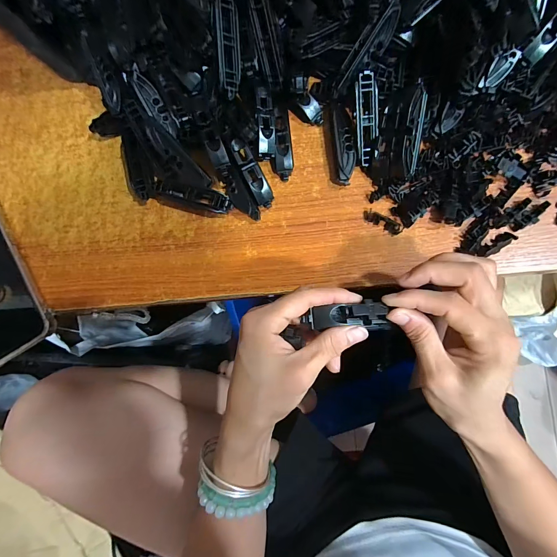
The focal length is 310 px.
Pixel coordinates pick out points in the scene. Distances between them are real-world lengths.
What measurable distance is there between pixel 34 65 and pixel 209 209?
27.1cm

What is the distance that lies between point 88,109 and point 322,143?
0.837ft

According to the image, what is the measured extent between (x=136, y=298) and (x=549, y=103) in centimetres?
41.7

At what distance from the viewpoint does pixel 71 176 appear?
0.337 m

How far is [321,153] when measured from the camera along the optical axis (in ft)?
0.980

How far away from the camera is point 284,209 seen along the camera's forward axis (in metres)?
0.299

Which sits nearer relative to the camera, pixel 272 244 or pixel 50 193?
pixel 272 244

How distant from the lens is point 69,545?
0.582 meters

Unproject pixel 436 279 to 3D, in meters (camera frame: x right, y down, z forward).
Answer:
(0.103, 0.001, 0.195)

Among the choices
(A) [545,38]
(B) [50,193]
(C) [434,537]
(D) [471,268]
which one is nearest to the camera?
(D) [471,268]

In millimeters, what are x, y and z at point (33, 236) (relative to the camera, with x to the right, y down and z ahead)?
(-255, -44, 336)

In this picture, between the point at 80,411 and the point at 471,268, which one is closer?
the point at 471,268

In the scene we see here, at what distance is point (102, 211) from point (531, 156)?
16.32 inches

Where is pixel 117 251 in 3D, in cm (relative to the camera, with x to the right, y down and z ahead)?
(-16.2, -2.8, 32.0)

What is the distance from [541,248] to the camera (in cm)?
25.9

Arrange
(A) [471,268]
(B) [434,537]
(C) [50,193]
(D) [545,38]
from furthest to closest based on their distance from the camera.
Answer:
(C) [50,193] > (B) [434,537] > (D) [545,38] > (A) [471,268]

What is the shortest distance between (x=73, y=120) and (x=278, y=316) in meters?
0.325

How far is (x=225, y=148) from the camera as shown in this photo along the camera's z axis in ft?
0.917

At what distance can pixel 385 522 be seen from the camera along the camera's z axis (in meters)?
0.296

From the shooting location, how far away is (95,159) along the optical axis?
335mm

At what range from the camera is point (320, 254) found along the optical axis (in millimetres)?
289

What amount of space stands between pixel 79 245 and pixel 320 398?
431 millimetres

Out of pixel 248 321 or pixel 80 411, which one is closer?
pixel 248 321
